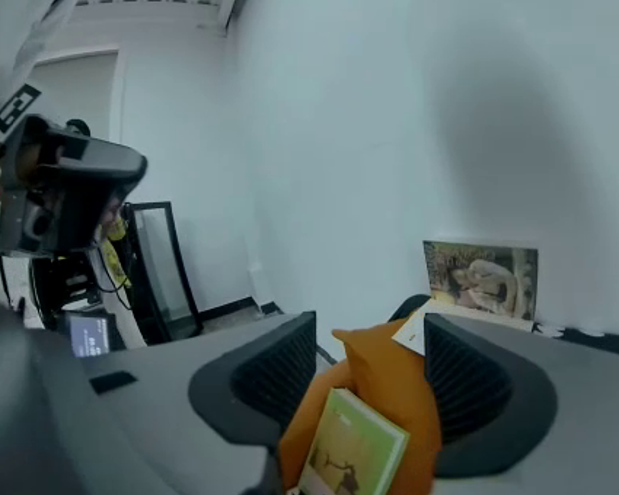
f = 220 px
From the camera, how far is the spot at pixel column 554, row 245 (inches)?

8.0 inches

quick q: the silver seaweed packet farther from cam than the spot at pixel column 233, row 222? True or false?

Not in the image

At which pixel can you see the orange cushion, and how far away, in inches?

column 392, row 371, 13.4 inches

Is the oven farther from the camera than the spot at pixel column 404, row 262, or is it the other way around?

Not in frame

